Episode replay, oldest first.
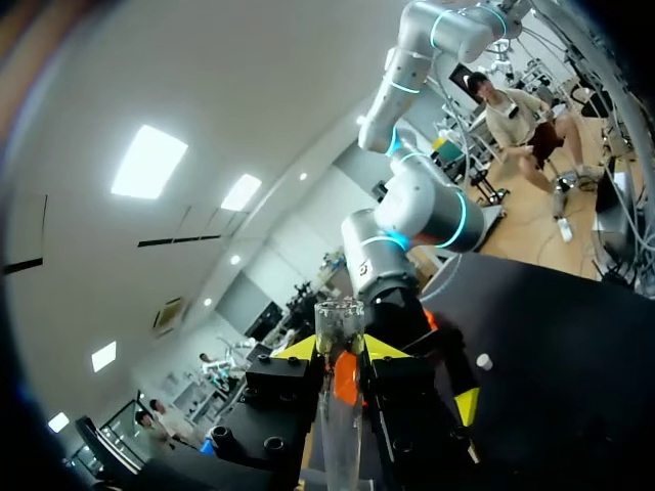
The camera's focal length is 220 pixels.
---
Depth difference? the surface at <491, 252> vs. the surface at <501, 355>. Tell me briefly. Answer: Roughly 4.5 ft.
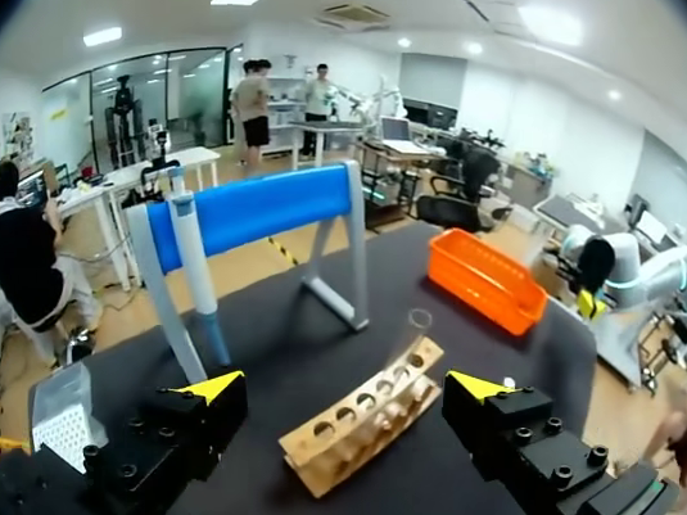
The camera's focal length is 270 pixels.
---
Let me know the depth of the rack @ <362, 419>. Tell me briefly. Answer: Around 0.8 ft.
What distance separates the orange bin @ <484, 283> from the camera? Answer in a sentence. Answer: It's about 1.7 ft away.
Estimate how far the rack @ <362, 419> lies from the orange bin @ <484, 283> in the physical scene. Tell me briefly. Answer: 1.3 ft or so.
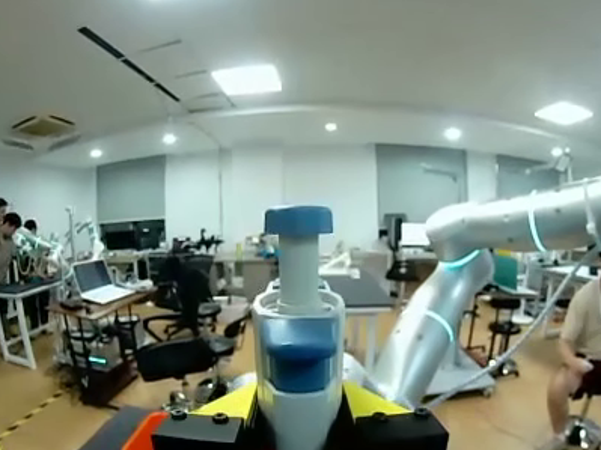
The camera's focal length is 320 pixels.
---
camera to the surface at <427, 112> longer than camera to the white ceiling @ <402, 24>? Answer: Yes.
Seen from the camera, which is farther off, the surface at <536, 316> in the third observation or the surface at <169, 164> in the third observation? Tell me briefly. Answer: The surface at <169, 164> in the third observation.
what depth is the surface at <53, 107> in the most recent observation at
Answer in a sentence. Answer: It's 8.3 ft away.
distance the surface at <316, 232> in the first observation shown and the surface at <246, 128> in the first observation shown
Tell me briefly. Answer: Somewhere around 11.1 ft.
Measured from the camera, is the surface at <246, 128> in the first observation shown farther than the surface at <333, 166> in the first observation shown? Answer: No.
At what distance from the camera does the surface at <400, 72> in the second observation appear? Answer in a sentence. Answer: The surface at <400, 72> in the second observation sits about 17.3 ft away.
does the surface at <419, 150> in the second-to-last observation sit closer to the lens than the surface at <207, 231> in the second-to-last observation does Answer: No.
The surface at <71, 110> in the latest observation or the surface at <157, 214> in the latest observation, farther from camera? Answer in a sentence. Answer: My answer is the surface at <157, 214> in the latest observation.
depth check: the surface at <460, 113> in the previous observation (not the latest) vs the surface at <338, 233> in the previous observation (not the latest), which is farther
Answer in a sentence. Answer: The surface at <460, 113> in the previous observation (not the latest) is the farther one.
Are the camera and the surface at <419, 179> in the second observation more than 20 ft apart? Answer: No.
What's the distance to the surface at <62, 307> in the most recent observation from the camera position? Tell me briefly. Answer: Looks like 5.2 ft.
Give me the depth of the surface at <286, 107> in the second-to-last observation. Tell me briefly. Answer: About 13.5 ft from the camera.
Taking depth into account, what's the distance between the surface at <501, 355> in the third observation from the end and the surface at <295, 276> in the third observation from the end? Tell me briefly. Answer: About 17.3 ft, straight-line.
